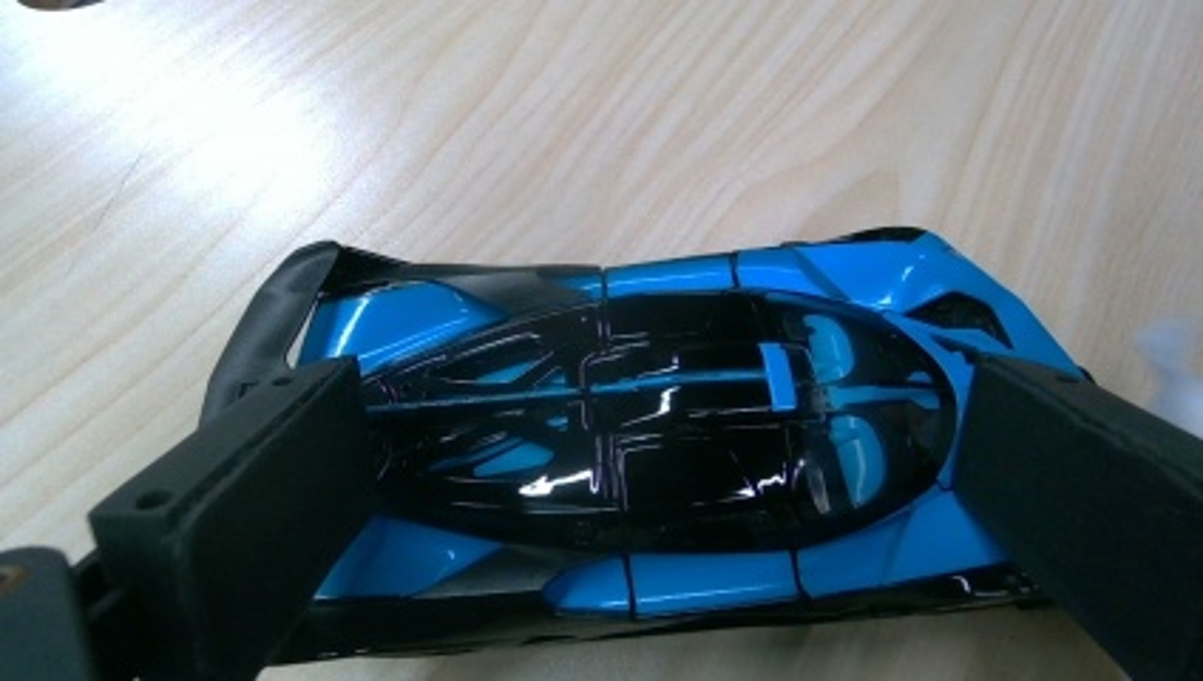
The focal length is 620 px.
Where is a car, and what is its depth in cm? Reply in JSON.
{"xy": [665, 429], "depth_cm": 9.3}
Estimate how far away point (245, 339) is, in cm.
9.8
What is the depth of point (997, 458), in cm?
7.8
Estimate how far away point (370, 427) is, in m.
0.086
